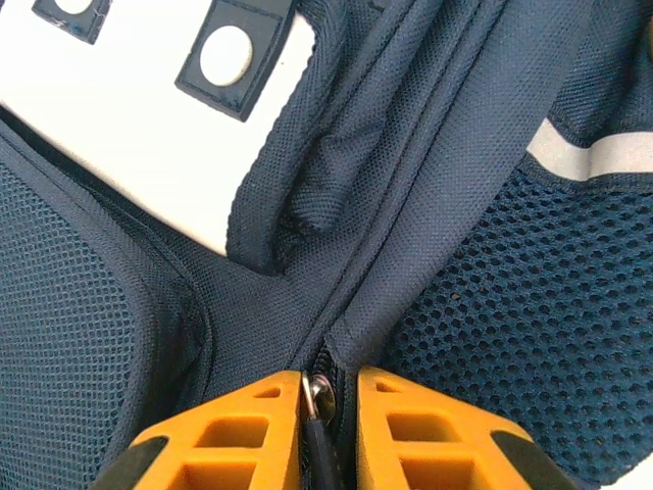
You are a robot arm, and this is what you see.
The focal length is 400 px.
Query: closer to camera: point column 502, row 104 or point column 138, row 141?
Result: Point column 502, row 104.
Query: Say which is more distant from the camera: point column 235, row 90 or point column 266, row 403.
Result: Point column 235, row 90.
Query: How much more distant than point column 414, row 260 is point column 250, row 309? A rough figure will do.
Result: Approximately 2 cm.
